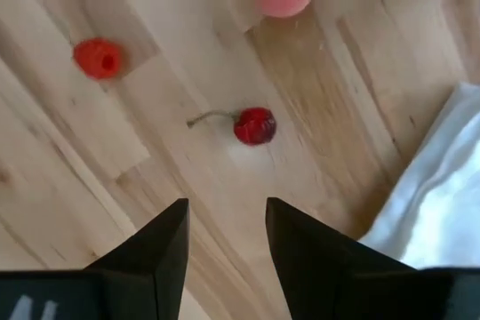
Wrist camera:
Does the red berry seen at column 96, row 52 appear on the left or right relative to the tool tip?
Left.
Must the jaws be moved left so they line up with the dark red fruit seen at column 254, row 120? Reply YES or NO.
NO.
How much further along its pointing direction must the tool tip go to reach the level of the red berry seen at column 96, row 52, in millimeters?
Approximately 68 mm.
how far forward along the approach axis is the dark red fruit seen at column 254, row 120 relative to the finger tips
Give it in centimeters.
Approximately 6.5 cm.
